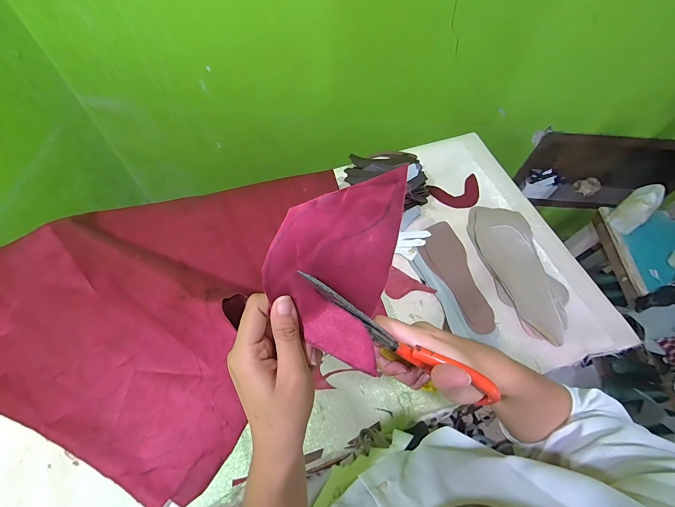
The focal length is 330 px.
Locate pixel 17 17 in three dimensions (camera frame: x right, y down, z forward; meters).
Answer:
(-0.848, -0.626, 0.874)

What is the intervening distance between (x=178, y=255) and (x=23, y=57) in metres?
0.79

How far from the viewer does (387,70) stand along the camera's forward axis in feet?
3.47

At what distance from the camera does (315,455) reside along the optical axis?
53.1cm

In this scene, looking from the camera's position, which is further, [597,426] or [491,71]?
[491,71]

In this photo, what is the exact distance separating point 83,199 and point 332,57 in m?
0.97

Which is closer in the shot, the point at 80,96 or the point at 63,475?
the point at 63,475

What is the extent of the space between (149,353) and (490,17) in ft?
3.58

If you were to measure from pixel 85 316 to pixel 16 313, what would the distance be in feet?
0.41

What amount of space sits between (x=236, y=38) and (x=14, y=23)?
1.891 feet

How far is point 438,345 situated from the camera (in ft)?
0.89

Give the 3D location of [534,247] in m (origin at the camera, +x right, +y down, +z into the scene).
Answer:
(0.429, -0.013, 0.719)

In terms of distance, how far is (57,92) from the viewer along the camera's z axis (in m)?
1.02

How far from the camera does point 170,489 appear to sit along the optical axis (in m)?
0.50

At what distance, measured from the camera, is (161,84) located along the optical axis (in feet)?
3.45

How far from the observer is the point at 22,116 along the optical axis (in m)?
0.92

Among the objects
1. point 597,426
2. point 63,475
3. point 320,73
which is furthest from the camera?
point 320,73

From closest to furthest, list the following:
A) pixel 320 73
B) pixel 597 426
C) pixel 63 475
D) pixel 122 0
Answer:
1. pixel 597 426
2. pixel 63 475
3. pixel 122 0
4. pixel 320 73

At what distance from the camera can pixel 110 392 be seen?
56.7 centimetres

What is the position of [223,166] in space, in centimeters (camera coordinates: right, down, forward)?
(-48.3, -36.9, 140.2)

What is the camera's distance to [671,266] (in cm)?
83.8

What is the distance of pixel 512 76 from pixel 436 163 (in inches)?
14.65

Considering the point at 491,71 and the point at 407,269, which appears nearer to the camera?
the point at 407,269
